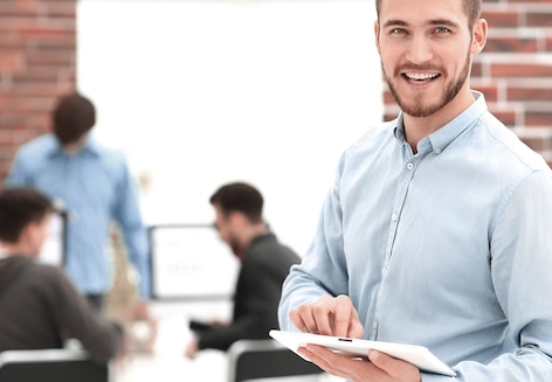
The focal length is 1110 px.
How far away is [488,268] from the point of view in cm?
159

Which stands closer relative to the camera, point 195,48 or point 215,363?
point 215,363

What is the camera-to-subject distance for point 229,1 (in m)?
6.88

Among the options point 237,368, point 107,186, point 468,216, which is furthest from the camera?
point 107,186

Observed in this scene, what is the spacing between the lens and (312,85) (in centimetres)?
703

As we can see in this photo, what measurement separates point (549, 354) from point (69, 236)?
11.0ft

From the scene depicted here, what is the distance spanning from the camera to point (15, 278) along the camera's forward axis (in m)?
3.60

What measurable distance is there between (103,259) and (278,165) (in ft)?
8.07

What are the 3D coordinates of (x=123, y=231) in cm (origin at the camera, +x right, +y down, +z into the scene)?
(-64, 17, 467)

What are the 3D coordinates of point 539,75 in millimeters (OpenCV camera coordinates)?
(725, -318, 3049)

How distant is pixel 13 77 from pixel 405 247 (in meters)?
3.91

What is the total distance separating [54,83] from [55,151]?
2.51ft

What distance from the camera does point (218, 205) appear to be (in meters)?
3.99

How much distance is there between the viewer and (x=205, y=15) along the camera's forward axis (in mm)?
6789

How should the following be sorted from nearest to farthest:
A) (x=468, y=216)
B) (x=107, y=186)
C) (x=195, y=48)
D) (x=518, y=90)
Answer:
(x=468, y=216) < (x=518, y=90) < (x=107, y=186) < (x=195, y=48)

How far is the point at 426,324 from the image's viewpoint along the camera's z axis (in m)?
1.64

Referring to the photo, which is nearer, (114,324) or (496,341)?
(496,341)

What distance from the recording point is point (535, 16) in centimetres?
302

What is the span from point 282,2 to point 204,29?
0.56 m

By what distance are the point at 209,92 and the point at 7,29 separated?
1759 millimetres

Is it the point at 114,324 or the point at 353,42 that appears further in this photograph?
the point at 353,42

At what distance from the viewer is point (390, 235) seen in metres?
1.69

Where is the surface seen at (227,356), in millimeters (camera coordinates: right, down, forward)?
(-166, 569, 3818)
